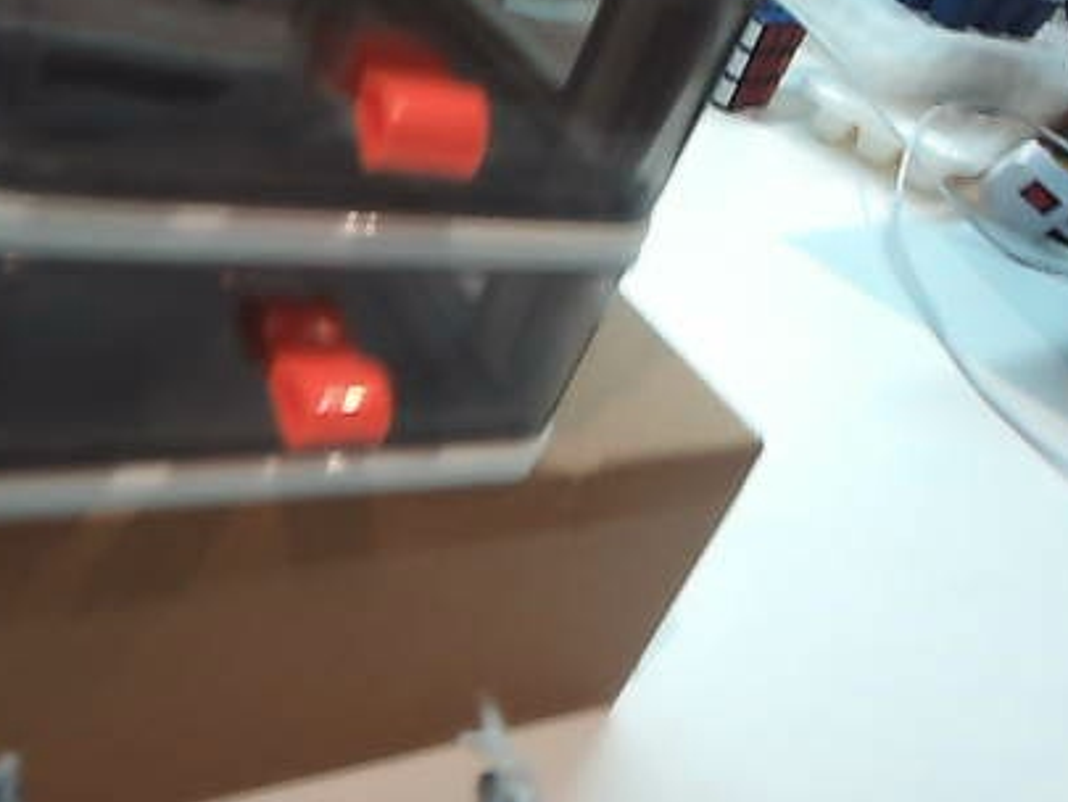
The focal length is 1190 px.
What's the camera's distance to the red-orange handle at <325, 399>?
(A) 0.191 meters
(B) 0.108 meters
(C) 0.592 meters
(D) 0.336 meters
(A)

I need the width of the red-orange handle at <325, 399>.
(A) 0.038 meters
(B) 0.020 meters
(B)

